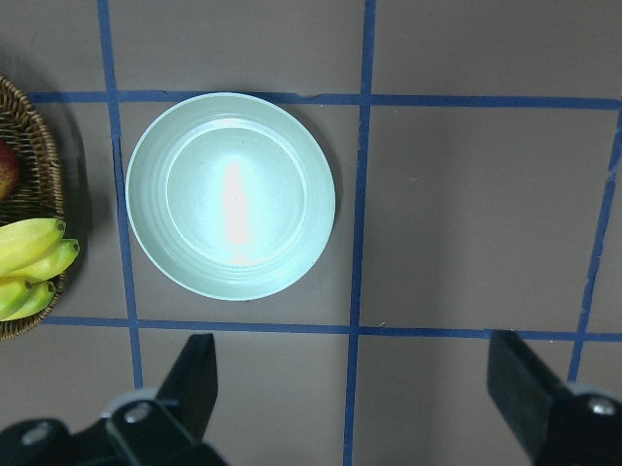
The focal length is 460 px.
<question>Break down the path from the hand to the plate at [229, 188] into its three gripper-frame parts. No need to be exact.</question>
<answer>105 mm left, 21 mm up and 291 mm forward</answer>
